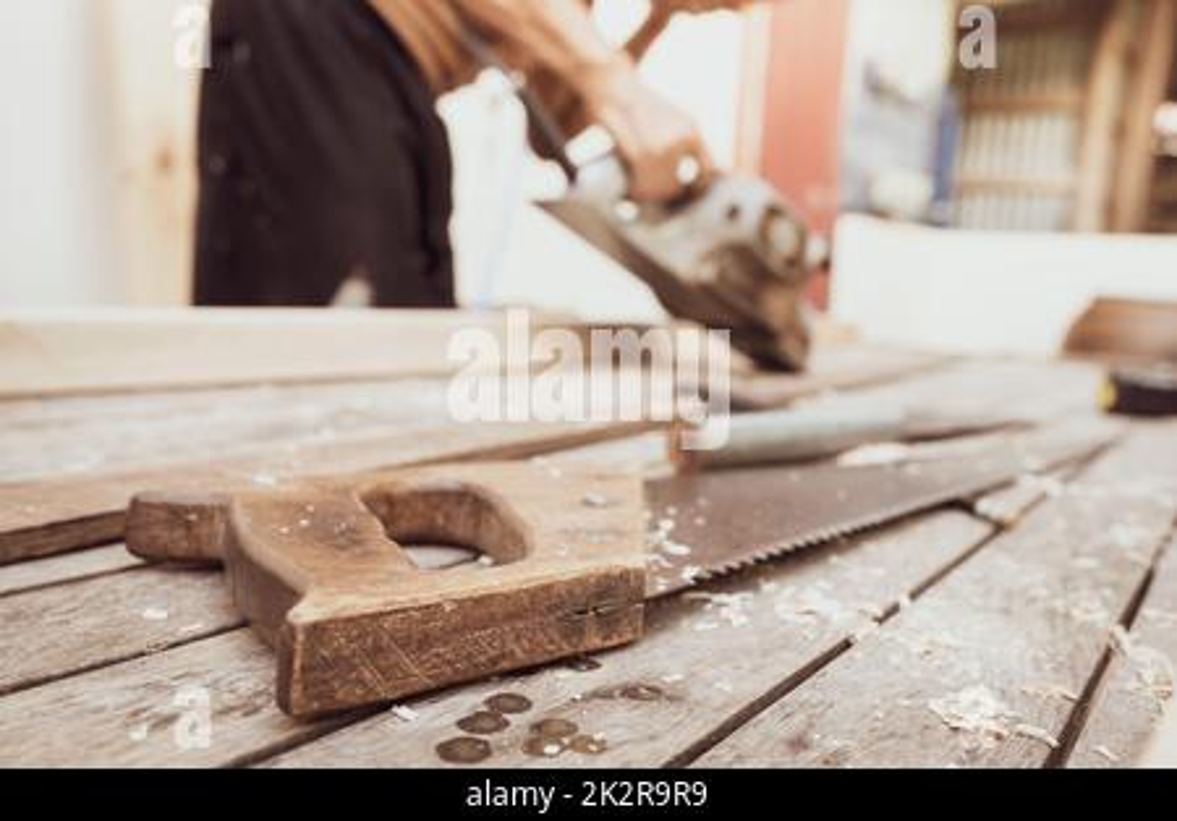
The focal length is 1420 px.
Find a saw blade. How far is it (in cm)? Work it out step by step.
Location: (830, 500)
Edges: (652, 542), (1118, 432)
Size in pixels = √((1118 - 652)² + (542 - 432)²) = 479 px
Real size ≈ 28.4 cm
Depth = focal length · real size / size in pixels = 1420 · 28.4 / 479 = 84.2 cm
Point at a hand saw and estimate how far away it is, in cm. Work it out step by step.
Location: (527, 545)
Edges: (134, 552), (1107, 435)
Size in pixels = √((1107 - 134)² + (552 - 435)²) = 980 px
Real size ≈ 43.9 cm
Depth = focal length · real size / size in pixels = 1420 · 43.9 / 980 = 63.6 cm
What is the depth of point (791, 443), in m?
0.96
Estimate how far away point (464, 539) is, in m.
0.74
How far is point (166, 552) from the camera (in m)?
0.68
